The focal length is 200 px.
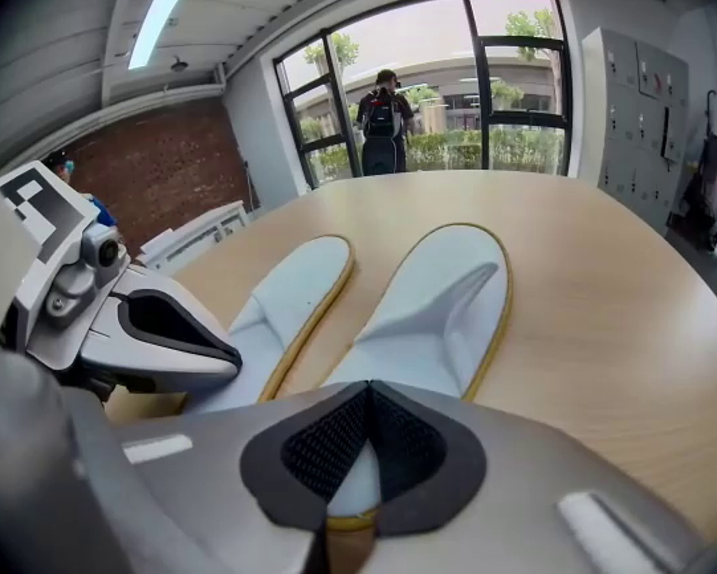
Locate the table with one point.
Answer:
(612, 308)

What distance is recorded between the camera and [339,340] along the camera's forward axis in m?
0.143

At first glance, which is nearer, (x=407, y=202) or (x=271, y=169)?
(x=407, y=202)

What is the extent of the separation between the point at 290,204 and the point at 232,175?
10.867ft

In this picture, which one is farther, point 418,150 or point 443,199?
point 418,150

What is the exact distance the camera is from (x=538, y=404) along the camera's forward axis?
7.0 cm

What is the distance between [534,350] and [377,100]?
1.982m

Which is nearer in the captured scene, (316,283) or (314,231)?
(316,283)

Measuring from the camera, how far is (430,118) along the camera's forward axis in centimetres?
169.8

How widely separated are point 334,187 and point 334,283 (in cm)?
61.3

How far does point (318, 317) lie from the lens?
16.6 cm

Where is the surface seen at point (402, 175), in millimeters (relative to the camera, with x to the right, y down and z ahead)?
(146, -384, 616)

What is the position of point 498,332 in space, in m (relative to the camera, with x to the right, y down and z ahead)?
(0.089, 0.029, 0.107)

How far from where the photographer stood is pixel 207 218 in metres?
1.230

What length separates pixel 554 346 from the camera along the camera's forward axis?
0.291ft

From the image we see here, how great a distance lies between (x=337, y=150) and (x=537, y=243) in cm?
294.4

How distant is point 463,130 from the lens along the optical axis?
1.615 metres

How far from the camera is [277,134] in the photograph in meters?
2.315
